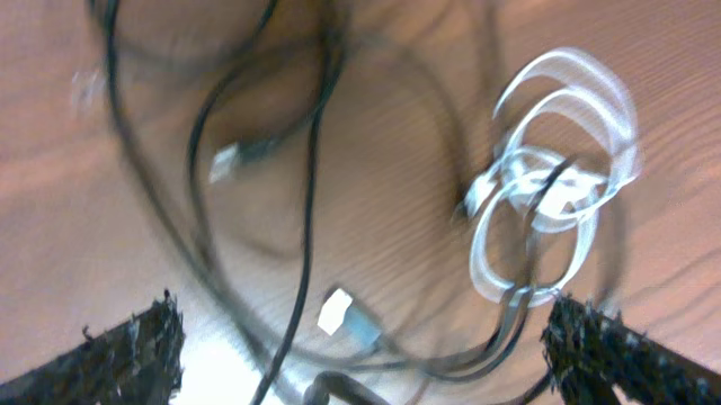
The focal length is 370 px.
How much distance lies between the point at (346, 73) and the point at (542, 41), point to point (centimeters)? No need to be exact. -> 15 cm
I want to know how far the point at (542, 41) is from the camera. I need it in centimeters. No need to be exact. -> 26 cm
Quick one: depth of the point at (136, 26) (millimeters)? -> 202 mm
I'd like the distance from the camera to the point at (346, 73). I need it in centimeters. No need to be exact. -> 23 cm
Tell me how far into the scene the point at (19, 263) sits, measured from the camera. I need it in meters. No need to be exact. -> 0.19 m
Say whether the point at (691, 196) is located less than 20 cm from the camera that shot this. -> no
